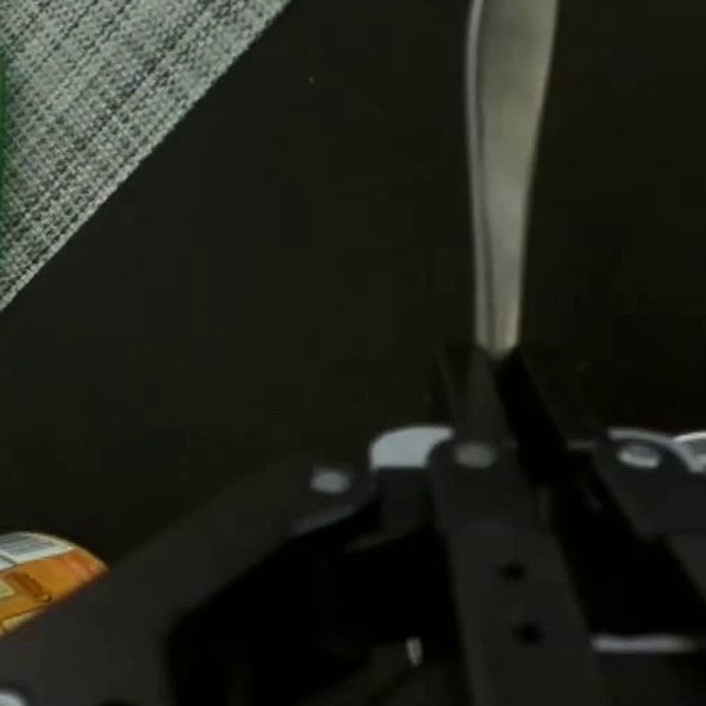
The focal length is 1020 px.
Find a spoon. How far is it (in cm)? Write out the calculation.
Pixel: (511, 107)
Edge pixels: (466, 145), (537, 153)
Apparent size = √((537 − 466)² + (153 − 145)²) = 71 px
Real size ≈ 1.2 cm
Distance from the camera = focal length × real size ÷ apparent size = 1020 × 1.2 ÷ 71 = 17.2 cm
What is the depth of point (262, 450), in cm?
26.1
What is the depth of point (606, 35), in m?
0.23
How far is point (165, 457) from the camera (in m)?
0.27
